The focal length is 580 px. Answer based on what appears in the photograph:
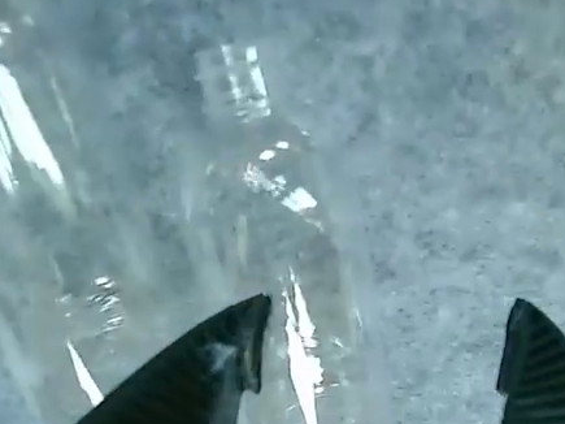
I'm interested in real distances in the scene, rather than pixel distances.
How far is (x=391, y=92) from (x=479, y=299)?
0.063 m

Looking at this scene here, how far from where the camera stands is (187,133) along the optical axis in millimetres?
146

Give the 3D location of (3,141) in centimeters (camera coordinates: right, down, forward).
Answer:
(-7.0, -1.8, 15.1)

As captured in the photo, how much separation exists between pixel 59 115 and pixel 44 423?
0.344ft

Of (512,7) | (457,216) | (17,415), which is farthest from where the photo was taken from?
(17,415)

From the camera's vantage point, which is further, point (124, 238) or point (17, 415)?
point (17, 415)

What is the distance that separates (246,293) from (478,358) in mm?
69

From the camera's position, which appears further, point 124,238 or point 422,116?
point 124,238

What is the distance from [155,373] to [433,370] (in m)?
0.098

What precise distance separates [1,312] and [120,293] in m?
0.037

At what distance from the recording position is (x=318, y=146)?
0.143 metres

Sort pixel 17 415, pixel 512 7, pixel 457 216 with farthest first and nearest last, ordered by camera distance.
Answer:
pixel 17 415 > pixel 457 216 > pixel 512 7

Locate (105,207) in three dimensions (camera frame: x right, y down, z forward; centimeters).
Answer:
(-4.6, -0.1, 15.7)

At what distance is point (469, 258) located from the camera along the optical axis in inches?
6.00

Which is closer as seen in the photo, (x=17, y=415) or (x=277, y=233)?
(x=277, y=233)

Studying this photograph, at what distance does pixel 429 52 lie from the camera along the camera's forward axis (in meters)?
0.132

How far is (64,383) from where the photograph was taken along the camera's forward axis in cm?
18.6

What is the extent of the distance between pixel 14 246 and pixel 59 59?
5.5 cm

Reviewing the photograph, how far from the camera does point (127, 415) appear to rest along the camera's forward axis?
9.0 cm

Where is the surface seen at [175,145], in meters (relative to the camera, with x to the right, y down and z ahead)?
(-0.026, -0.017, 0.147)

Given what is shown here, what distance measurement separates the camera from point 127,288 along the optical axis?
16.8cm

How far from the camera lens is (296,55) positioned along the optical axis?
5.30 inches

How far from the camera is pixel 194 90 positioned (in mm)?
141
